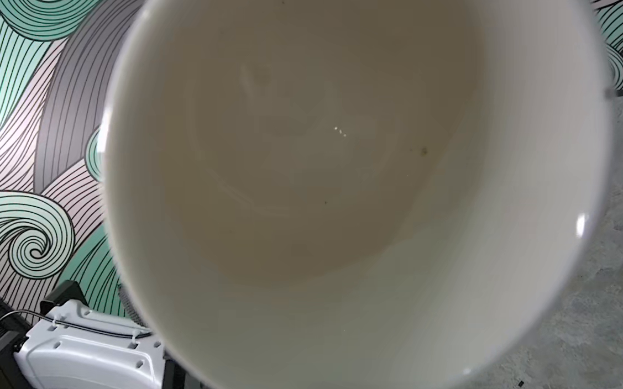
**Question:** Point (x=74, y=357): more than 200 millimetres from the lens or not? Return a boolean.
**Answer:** True

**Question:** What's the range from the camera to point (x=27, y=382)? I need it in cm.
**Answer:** Somewhere near 37.9 centimetres.

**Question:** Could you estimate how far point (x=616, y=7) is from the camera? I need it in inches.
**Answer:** It's 21.7 inches away.

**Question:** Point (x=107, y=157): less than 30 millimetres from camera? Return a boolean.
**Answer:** False

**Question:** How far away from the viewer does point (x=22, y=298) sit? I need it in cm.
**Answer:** Maybe 69.5 centimetres.

